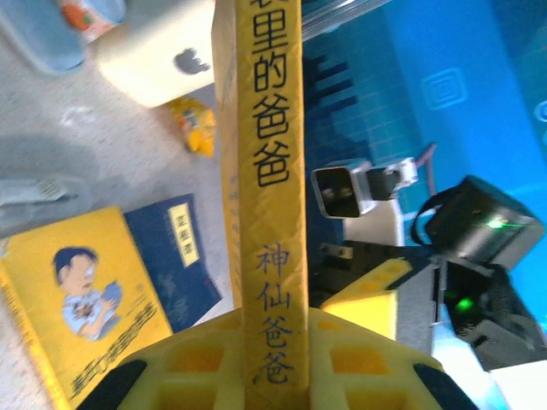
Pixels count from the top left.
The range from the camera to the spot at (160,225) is 47 cm.
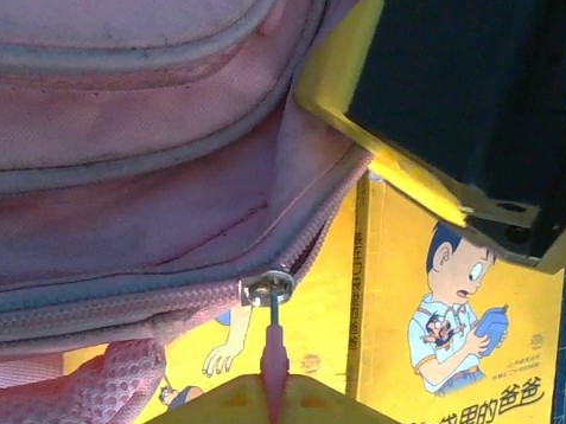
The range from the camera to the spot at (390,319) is 23 cm.
